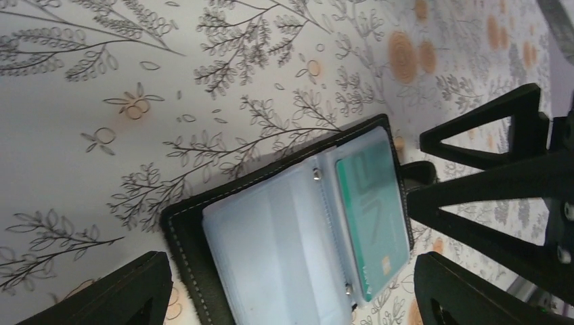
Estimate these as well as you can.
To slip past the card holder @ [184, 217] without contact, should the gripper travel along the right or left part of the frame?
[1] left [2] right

[2]

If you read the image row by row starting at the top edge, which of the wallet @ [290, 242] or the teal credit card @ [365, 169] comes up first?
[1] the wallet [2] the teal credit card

[2]

